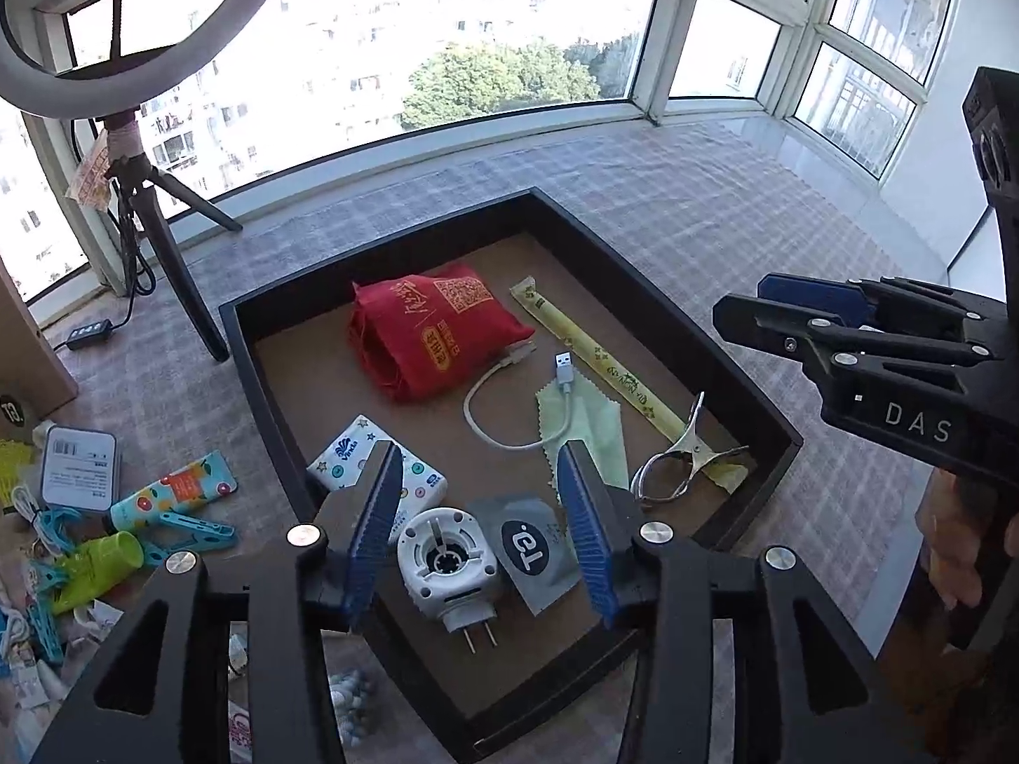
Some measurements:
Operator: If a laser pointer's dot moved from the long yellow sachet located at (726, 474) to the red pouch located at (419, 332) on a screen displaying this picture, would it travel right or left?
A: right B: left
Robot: B: left
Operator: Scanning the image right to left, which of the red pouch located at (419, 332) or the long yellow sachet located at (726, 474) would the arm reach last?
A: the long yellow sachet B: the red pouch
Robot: B: the red pouch
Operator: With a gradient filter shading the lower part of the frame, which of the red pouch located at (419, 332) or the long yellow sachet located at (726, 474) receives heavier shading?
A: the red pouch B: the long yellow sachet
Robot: B: the long yellow sachet
